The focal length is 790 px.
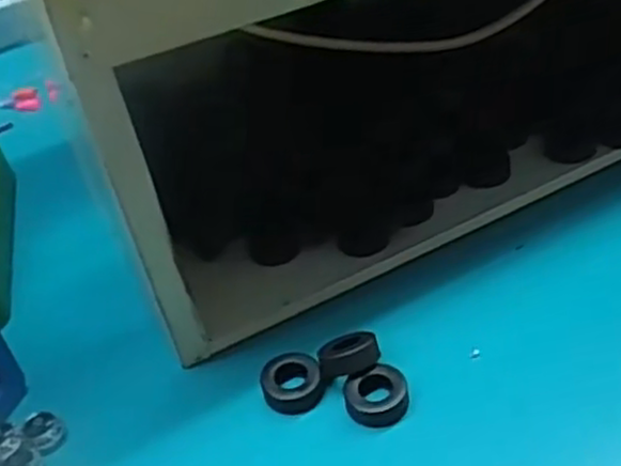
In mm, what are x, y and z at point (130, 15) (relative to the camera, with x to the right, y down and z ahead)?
(-89, -108, 394)

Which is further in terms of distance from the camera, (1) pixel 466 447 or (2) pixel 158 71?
(2) pixel 158 71

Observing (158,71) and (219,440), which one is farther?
(158,71)

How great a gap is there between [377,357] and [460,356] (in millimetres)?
55

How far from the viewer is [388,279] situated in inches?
22.54

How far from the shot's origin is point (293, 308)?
21.79 inches

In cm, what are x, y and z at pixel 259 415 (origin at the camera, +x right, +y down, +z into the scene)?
(-3.2, 11.3, 49.2)

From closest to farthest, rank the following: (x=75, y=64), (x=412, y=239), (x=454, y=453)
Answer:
1. (x=75, y=64)
2. (x=454, y=453)
3. (x=412, y=239)

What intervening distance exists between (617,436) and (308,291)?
0.725ft

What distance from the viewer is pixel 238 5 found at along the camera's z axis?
1.356 feet

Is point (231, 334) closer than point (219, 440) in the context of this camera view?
No

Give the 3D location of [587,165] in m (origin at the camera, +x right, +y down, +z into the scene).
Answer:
(0.229, -0.056, 0.656)

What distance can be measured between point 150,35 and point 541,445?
0.31 meters

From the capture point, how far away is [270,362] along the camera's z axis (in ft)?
1.67

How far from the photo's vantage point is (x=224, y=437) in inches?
19.12

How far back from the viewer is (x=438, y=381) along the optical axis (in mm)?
497

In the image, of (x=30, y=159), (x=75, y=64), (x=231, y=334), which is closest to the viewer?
(x=75, y=64)

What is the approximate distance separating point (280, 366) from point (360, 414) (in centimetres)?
6.1

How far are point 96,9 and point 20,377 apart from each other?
0.872 ft

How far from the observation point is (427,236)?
1.964ft

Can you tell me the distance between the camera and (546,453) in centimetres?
45.4

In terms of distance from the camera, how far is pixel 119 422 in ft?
1.64

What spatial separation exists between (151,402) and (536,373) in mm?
244
